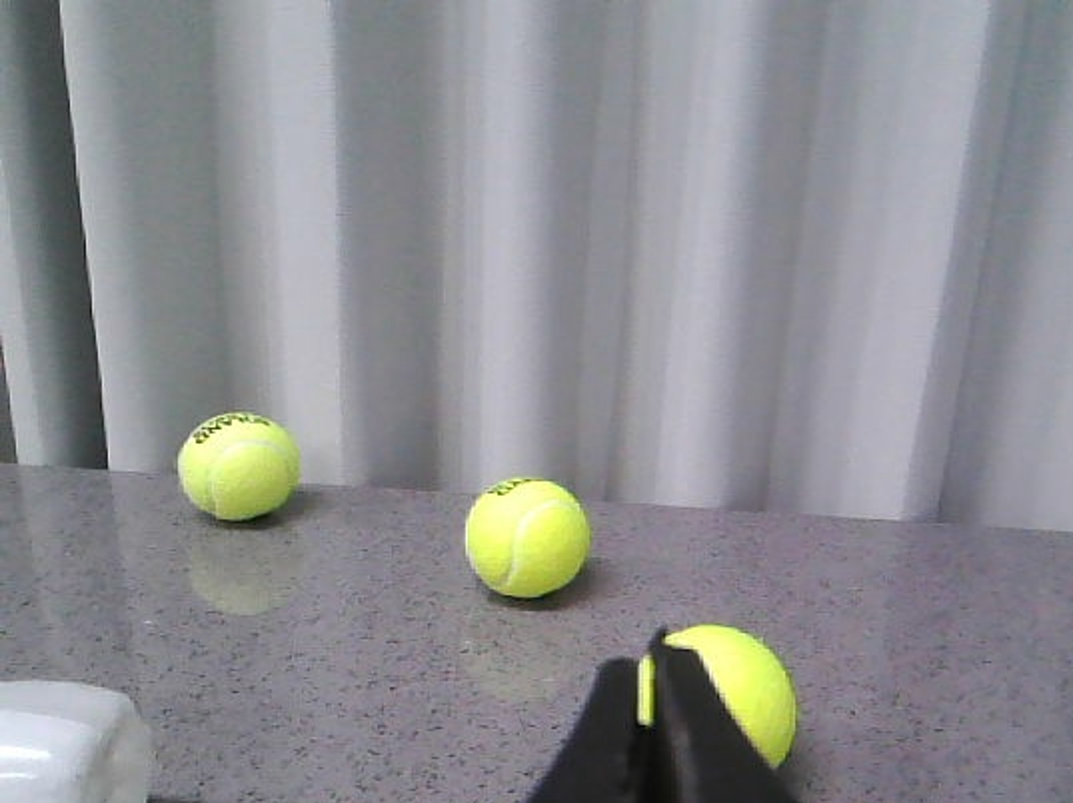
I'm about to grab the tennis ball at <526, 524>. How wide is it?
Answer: 66 millimeters or so.
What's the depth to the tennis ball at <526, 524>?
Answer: I'd say 516 millimeters.
